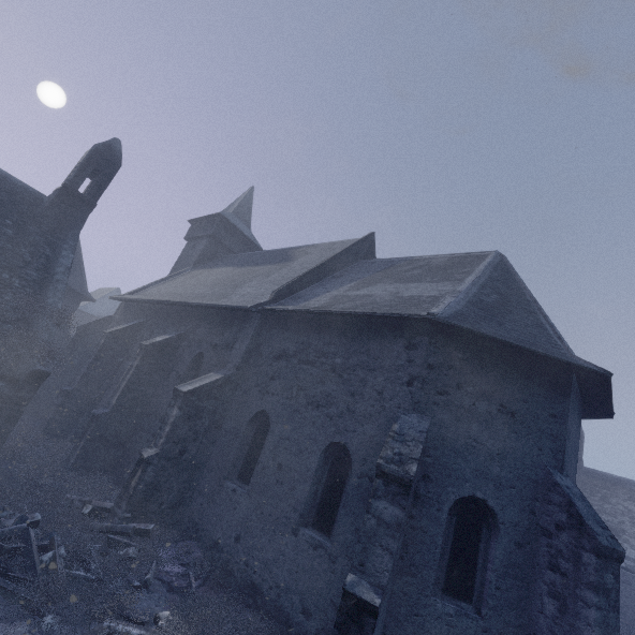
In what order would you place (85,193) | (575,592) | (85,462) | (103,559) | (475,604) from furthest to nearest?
(85,193), (85,462), (103,559), (475,604), (575,592)

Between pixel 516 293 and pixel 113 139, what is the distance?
58.9 feet

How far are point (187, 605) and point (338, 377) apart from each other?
5490mm

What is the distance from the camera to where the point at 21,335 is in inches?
375

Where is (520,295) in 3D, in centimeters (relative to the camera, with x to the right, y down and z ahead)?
(581, -63, 961)

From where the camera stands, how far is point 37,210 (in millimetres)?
13449

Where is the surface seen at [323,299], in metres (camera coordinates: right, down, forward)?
(0.22, -0.59, 11.25)

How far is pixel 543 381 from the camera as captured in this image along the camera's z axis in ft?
25.0

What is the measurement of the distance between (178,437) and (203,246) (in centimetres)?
1676

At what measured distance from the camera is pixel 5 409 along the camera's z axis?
28.8 ft

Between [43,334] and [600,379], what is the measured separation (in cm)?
1435

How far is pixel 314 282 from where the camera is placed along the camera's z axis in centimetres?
1366

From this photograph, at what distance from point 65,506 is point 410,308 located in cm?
995

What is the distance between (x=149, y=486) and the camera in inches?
371

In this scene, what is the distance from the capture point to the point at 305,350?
10162mm

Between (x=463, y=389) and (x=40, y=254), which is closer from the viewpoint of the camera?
(x=463, y=389)

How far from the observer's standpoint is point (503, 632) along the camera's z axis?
6.24m

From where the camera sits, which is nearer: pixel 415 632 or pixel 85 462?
pixel 415 632

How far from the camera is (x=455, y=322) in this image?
749 cm

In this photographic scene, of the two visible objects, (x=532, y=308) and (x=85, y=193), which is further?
(x=85, y=193)

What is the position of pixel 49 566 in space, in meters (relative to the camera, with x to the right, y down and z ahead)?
(-4.94, 4.61, 6.60)

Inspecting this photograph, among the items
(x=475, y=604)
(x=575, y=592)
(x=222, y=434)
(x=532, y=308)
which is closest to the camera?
(x=575, y=592)

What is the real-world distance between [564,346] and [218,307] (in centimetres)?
1074
